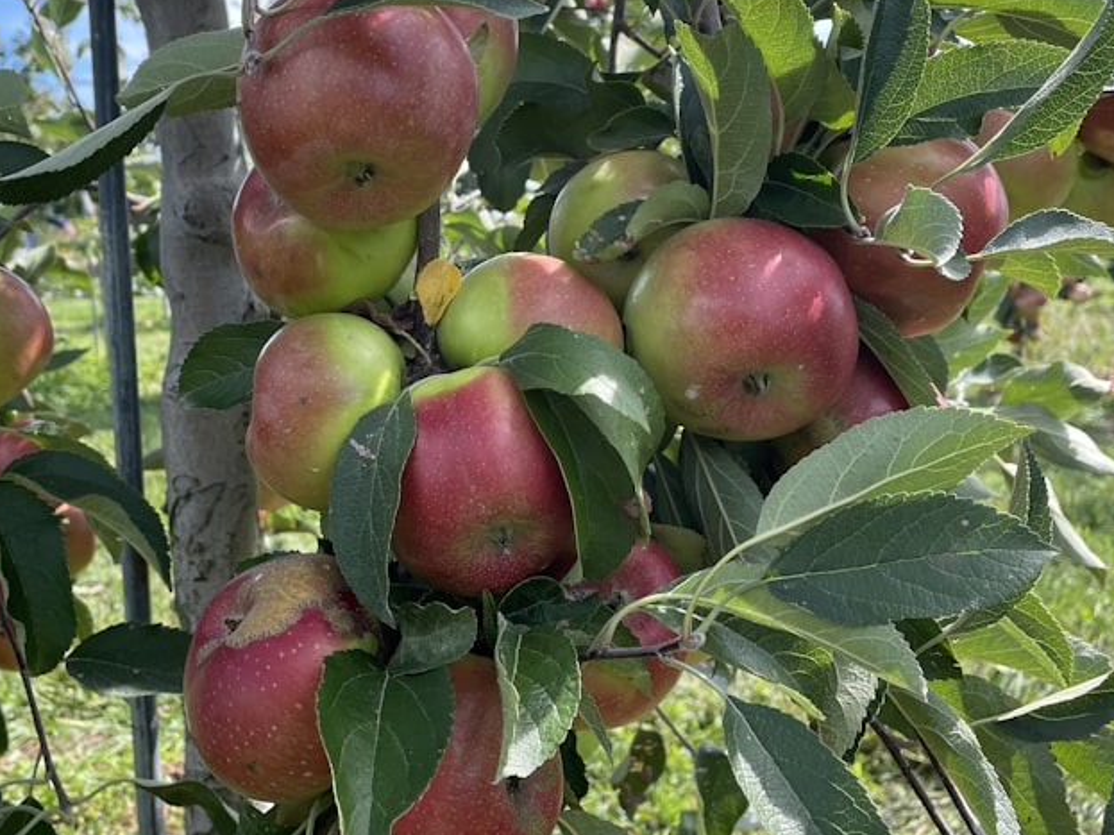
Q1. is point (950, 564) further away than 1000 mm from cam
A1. no

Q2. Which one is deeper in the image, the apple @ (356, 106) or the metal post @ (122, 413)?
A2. That would be the metal post.

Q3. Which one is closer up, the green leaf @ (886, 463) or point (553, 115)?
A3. The green leaf @ (886, 463) is closer to the camera.

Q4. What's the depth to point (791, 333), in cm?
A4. 59.4 cm from the camera.

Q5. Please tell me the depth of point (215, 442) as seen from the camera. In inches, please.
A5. That's 35.5 in.

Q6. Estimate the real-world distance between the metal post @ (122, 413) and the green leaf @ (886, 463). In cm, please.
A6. The distance is about 54.1 cm.

